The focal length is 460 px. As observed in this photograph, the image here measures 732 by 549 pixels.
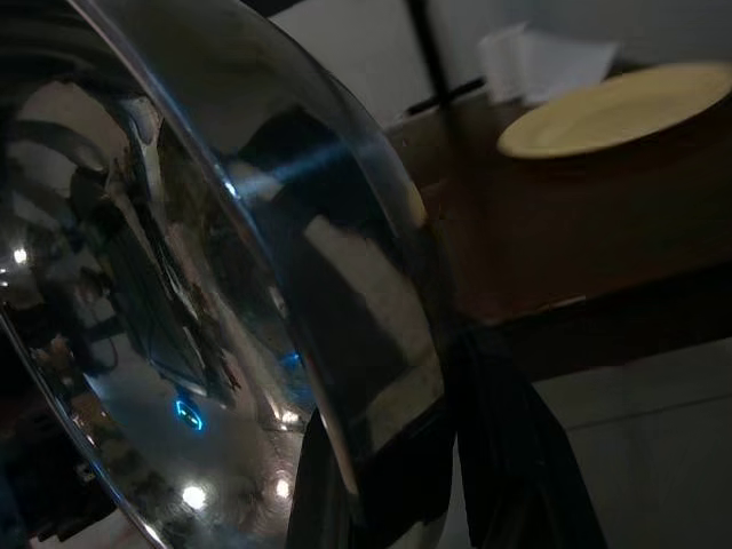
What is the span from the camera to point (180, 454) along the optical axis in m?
0.18

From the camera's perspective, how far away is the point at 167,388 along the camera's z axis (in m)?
0.18

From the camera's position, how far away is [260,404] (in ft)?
0.54

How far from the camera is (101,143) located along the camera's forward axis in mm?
143

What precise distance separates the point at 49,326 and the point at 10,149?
0.255ft

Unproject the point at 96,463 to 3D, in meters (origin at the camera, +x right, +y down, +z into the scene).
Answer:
(-0.110, 0.080, 0.188)

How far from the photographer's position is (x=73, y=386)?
0.637 ft

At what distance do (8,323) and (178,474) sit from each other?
100mm

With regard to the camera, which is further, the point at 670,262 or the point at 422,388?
the point at 670,262

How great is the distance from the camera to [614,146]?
1.328ft

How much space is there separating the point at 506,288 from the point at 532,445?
0.26 m

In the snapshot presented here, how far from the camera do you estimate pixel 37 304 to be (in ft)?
0.64

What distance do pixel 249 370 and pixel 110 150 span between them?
0.08 metres

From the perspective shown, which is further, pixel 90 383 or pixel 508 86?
pixel 508 86

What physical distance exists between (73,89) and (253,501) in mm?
146

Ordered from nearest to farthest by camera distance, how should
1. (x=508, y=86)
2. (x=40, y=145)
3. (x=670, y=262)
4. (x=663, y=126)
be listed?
1. (x=40, y=145)
2. (x=670, y=262)
3. (x=663, y=126)
4. (x=508, y=86)

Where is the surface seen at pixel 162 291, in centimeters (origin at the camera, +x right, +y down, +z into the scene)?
(-7.4, 0.8, 16.9)

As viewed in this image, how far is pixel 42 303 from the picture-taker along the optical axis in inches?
7.58

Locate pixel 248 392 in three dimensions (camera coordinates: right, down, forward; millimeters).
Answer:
(-42, 44, 165)

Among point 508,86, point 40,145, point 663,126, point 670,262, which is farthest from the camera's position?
point 508,86

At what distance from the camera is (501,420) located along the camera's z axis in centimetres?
6.8
